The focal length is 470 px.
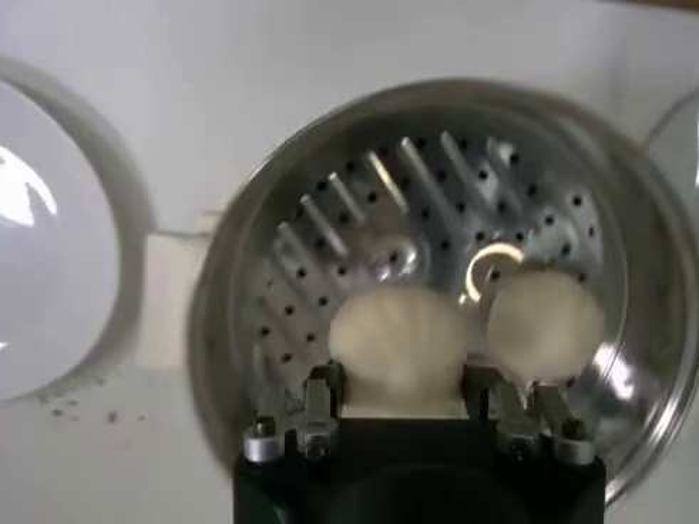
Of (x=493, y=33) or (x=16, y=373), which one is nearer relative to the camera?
(x=493, y=33)

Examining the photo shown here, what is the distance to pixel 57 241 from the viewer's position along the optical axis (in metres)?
0.455

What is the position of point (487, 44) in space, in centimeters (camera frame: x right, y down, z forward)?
(12.9, -20.2, 42.5)

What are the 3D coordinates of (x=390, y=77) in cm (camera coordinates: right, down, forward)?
(3.9, -17.1, 43.1)

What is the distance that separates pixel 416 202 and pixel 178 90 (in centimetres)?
25.8

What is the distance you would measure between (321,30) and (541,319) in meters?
0.315

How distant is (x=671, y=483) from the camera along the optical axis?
1.770 feet

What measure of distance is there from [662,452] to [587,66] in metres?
0.344

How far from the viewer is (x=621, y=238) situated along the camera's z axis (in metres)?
0.302

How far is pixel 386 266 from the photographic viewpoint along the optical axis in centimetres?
32.3

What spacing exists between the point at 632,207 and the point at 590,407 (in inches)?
5.72

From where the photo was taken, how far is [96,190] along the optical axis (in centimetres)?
43.0

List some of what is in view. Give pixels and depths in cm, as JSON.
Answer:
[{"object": "steamed baozi", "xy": [397, 348], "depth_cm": 22.1}]

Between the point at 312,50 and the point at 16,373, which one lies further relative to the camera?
the point at 16,373

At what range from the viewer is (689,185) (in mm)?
448

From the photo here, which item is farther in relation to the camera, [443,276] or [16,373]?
[16,373]

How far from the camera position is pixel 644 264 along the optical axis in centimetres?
28.6

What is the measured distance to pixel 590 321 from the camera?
0.289m
